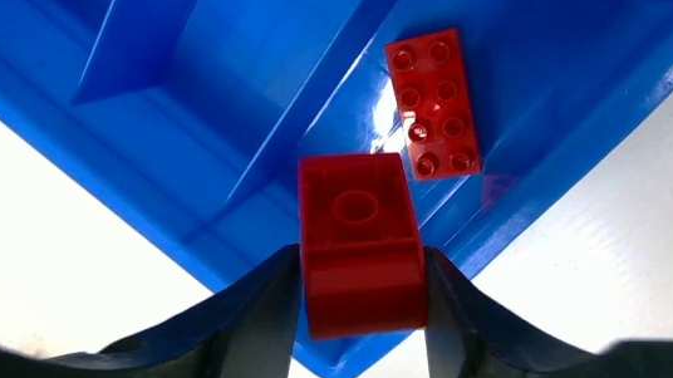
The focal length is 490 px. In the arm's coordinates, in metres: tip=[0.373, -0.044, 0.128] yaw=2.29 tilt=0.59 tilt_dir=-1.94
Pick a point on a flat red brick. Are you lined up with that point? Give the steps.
Flat red brick: pixel (433, 103)
Going straight down, the gripper lands at: (359, 259)
Gap right in the picture ≈ 0.003 m
Gap up in the picture ≈ 0.033 m
Picture right, in the arm's axes = (cos(yaw), sin(yaw)) = (cos(2.29), sin(2.29)) = (-0.659, 0.752)
Picture up, in the arm's axes = (-sin(yaw), cos(yaw)) = (-0.752, -0.659)
Move = gap right * picture right + gap up * picture up = 0.003 * (-0.659, 0.752) + 0.033 * (-0.752, -0.659) = (-0.027, -0.019) m
Goal = tip + move = (0.373, -0.044) + (-0.027, -0.019) = (0.346, -0.063) m
Distance to move = sqrt((-0.027)^2 + (-0.019)^2) = 0.033 m
Lined up (within 0.02 m)? 0.033 >= 0.02, so no
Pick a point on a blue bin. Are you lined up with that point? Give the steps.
Blue bin: pixel (217, 49)
Going straight down, the gripper lands at: (359, 259)
Gap right in the picture ≈ -0.114 m
Gap up in the picture ≈ 0.052 m
Picture right, in the arm's axes = (cos(yaw), sin(yaw)) = (cos(2.29), sin(2.29)) = (-0.659, 0.752)
Picture up, in the arm's axes = (-sin(yaw), cos(yaw)) = (-0.752, -0.659)
Move = gap right * picture right + gap up * picture up = -0.114 * (-0.659, 0.752) + 0.052 * (-0.752, -0.659) = (0.036, -0.120) m
Goal = tip + move = (0.373, -0.044) + (0.036, -0.120) = (0.409, -0.164) m
Distance to move = sqrt(0.036^2 + (-0.120)^2) = 0.125 m
Lined up (within 0.02 m)? 0.125 >= 0.02, so no
